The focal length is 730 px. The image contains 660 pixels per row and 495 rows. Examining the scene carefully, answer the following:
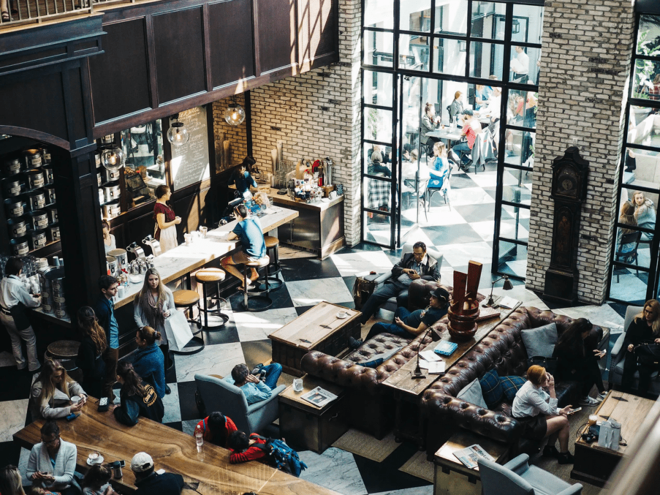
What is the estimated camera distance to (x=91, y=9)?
6871 mm

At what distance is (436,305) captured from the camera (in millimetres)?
8422

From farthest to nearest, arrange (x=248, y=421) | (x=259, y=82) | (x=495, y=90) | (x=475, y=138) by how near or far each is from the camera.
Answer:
1. (x=475, y=138)
2. (x=495, y=90)
3. (x=259, y=82)
4. (x=248, y=421)

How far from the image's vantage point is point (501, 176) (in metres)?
10.6

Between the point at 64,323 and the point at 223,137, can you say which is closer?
the point at 64,323

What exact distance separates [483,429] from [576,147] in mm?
4685

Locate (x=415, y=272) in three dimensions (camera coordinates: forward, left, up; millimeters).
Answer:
(9523, -1112, -323)

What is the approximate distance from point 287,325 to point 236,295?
2.11m

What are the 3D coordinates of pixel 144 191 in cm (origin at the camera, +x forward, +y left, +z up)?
(1095, 278, 84)

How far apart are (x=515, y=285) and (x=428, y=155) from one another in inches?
176

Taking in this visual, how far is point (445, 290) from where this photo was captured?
27.7ft

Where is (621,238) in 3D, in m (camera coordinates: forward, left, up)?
(9.93, -3.95, 0.12)

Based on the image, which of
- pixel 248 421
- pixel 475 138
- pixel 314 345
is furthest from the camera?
pixel 475 138

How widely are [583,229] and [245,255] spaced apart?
15.1 feet

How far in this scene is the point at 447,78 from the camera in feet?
34.8

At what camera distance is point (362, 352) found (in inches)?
325

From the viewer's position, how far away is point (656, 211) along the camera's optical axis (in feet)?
31.3

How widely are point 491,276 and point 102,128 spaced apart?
6.18m

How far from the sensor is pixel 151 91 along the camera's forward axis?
822cm

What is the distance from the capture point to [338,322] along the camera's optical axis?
877 centimetres

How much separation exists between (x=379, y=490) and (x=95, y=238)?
12.8ft

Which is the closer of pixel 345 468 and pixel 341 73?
pixel 345 468

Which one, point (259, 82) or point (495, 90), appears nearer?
point (259, 82)
